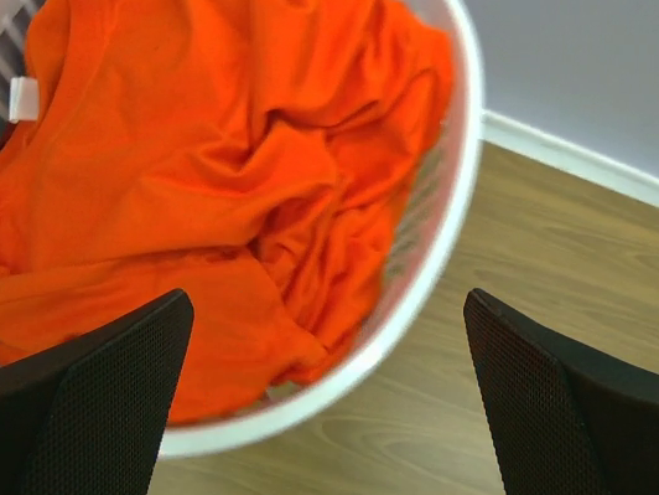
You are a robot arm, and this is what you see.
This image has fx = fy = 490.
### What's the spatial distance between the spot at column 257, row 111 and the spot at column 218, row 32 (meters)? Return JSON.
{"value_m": 0.059}

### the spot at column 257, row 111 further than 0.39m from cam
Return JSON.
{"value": false}

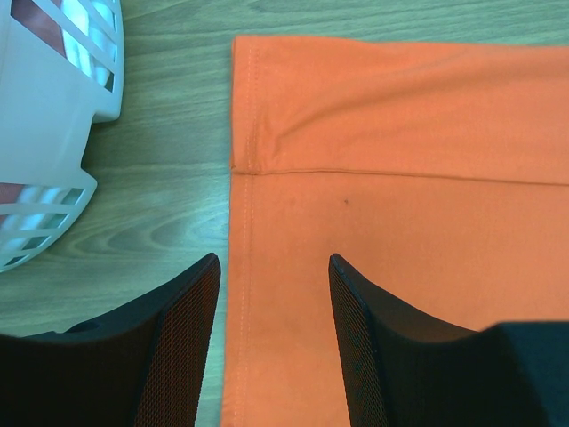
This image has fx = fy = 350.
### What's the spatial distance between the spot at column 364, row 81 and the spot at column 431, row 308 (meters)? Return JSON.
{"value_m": 0.177}

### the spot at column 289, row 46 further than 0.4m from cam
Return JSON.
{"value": false}

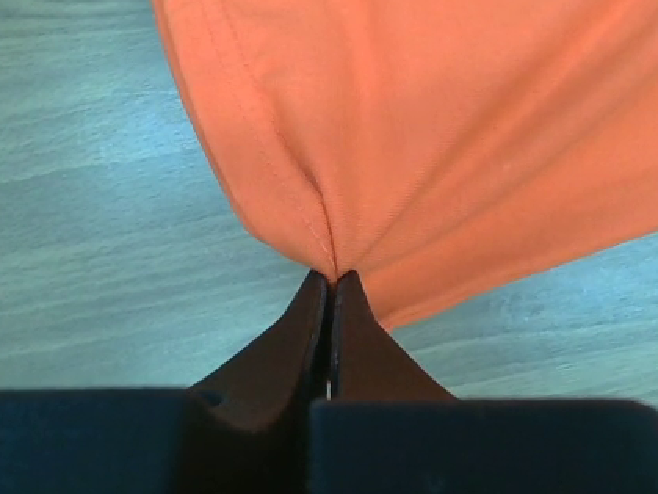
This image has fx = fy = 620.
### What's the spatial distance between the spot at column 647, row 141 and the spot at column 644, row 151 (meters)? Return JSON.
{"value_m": 0.004}

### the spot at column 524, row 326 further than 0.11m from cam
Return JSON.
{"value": true}

